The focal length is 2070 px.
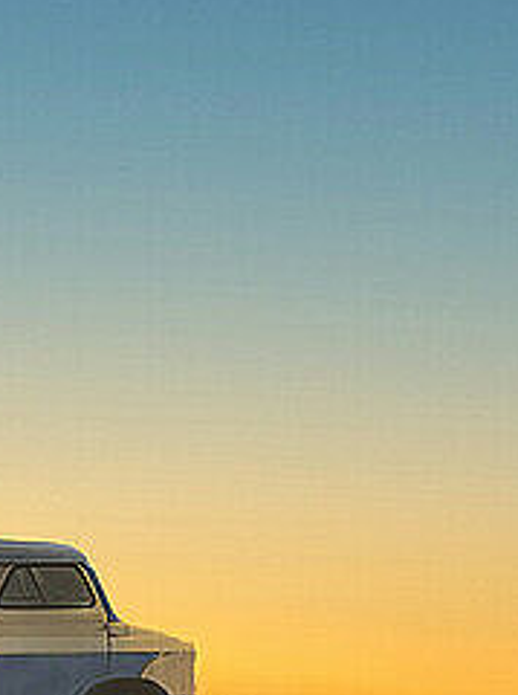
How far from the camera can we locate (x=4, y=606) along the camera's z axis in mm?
22350

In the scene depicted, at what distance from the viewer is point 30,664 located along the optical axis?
22.3 metres

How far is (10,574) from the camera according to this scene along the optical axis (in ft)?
73.7

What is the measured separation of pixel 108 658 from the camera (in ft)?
73.7

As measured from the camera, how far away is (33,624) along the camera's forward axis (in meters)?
22.3

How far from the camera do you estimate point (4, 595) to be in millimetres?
22384
